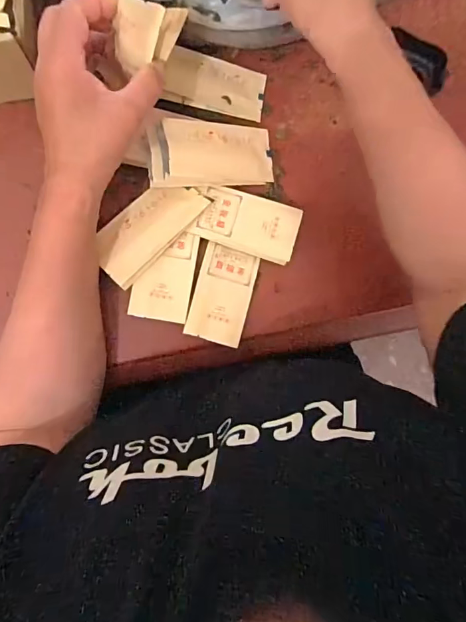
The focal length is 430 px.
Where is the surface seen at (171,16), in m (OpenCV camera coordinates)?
(-0.042, -0.203, 0.286)

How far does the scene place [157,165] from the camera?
35.9 cm

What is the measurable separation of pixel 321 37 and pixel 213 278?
0.673 feet

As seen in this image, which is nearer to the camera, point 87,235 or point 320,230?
point 87,235

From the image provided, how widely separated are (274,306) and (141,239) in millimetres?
141

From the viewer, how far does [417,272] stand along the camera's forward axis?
1.143ft

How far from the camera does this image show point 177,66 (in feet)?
1.246

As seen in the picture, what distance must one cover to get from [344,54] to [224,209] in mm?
156

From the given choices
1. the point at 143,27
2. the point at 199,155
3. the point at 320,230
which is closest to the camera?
the point at 143,27

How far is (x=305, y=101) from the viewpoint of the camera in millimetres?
414

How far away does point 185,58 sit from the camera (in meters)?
0.383

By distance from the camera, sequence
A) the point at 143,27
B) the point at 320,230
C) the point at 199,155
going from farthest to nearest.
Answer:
the point at 320,230 > the point at 199,155 > the point at 143,27

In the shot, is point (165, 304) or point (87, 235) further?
point (165, 304)

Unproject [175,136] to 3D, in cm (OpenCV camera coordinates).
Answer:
(-4.8, -14.7, 35.2)

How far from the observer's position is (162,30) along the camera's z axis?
0.968 ft

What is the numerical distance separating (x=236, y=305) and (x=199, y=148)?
5.59 inches

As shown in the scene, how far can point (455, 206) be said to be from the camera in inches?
12.32

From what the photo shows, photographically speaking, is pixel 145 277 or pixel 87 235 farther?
pixel 145 277

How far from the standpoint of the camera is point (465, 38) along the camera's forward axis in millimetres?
459

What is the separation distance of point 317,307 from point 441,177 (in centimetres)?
15.9

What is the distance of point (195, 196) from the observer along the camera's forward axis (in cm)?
38.9

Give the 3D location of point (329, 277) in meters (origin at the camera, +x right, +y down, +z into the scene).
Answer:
(0.092, -0.034, 0.412)

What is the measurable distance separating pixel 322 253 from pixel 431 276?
0.337 ft
